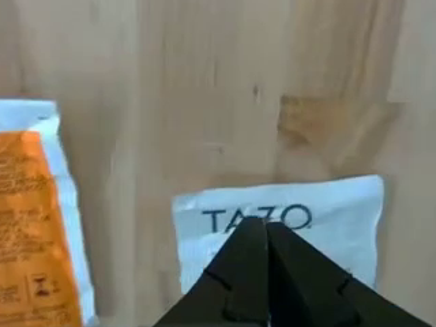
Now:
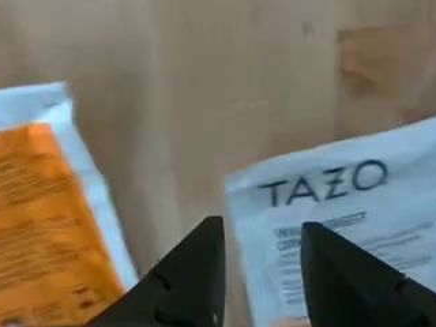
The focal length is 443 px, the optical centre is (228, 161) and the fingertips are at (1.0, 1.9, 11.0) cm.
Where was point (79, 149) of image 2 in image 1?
[59, 157]
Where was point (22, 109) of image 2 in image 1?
[20, 118]
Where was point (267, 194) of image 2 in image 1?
[209, 220]
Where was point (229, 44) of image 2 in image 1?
[193, 91]
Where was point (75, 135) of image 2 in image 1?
[58, 145]
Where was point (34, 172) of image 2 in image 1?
[20, 170]
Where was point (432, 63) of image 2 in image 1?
[357, 133]
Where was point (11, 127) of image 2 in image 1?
[9, 130]
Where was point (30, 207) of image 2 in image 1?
[11, 199]
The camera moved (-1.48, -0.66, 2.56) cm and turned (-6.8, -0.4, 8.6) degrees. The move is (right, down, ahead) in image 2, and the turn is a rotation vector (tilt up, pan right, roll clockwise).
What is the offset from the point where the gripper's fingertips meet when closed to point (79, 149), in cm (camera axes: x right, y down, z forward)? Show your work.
Same point in image 1: (59, 157)
Lens distortion: small
Corrected for the turn = (59, 157) rotated by (6.8, 0.4, -8.6) degrees = (59, 130)
Parallax in x = 59 - 79 = -20 px
Pixels from centre = 59 - 228 = -169 px
Depth = (focal length * move right - pixels from centre * move ahead) / parallax = (443 * (-1.48) - (-169) * 2.56) / (-20) = (-655.64 - (-432.64)) / (-20) = -223 / (-20) = 11.2 cm
Right of the camera = (x - centre x) * depth / focal length = (79 - 228) * 11.2 / 443 = -3.8 cm
Down from the camera = (y - centre y) * depth / focal length = (149 - 161) * 11.2 / 443 = -0.3 cm
Offset = (right, down, depth) - fingertips = (-3.8, -0.3, 11.2) - (1.0, 1.9, 11.0) = (-4.8, -2.2, 0.2) cm
Between the fingers? no
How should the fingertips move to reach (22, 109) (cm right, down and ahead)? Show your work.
Same point in image 1: (20, 118)
Lens distortion: small
Corrected for the turn = (20, 118) rotated by (6.8, 0.4, -8.6) degrees = (13, 97)
Parallax in y = 97 - 109 = -12 px
Pixels from centre = 97 - 161 = -64 px
Depth = (focal length * move down - pixels from centre * move ahead) / parallax = (443 * (-0.66) - (-64) * 2.56) / (-12) = (-292.38 - (-163.84)) / (-12) = -128.54 / (-12) = 10.7 cm
Right of the camera = (x - centre x) * depth / focal length = (22 - 228) * 10.7 / 443 = -5.0 cm
Down from the camera = (y - centre y) * depth / focal length = (109 - 161) * 10.7 / 443 = -1.3 cm
Offset = (right, down, depth) - fingertips = (-5.0, -1.3, 10.7) - (1.0, 1.9, 11.0) = (-6.0, -3.2, -0.3) cm
Between the fingers? no
